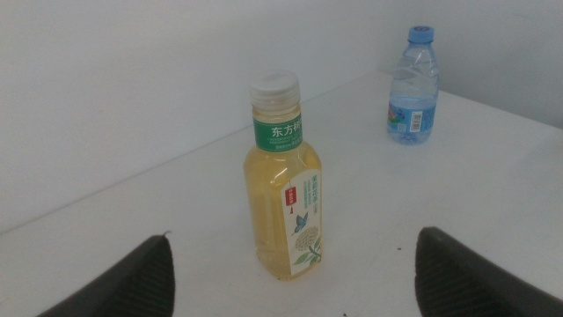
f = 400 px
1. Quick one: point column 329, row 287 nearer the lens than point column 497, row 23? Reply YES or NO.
YES
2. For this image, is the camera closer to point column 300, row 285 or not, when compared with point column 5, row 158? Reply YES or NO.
YES
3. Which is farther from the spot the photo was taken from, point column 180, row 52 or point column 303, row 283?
point column 180, row 52
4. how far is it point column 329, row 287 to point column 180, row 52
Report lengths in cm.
36.6cm
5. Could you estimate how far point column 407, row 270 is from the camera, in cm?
41.1cm
